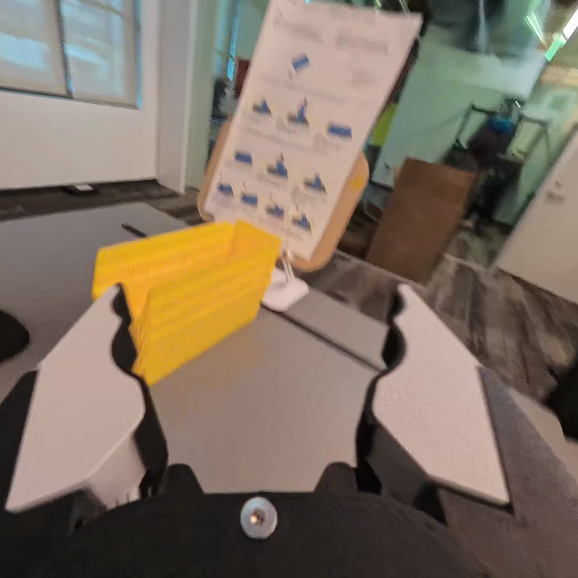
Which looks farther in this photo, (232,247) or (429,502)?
(232,247)

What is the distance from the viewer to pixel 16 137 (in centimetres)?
235.4

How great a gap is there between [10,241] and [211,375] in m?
0.57

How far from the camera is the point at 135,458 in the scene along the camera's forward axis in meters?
0.07

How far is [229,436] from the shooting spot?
408mm

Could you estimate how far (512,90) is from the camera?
545.0 centimetres

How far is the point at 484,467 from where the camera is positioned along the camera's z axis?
6.3 cm

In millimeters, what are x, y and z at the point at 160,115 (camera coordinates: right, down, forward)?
(-1421, -1871, 3356)

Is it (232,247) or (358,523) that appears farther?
(232,247)

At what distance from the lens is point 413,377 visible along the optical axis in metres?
0.08

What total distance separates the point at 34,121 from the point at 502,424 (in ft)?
11.38

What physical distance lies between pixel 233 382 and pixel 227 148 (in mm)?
493

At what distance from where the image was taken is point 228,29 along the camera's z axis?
3.89 m

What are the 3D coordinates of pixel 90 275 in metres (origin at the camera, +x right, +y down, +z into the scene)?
(-0.419, -0.027, 0.619)

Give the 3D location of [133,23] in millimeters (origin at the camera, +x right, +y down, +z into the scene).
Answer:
(-1466, -2455, 2880)

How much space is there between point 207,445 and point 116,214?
0.78 meters

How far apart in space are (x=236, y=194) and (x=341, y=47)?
322mm

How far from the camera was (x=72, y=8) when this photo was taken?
243.9cm

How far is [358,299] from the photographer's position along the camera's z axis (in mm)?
2406

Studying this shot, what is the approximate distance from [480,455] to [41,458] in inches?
3.47
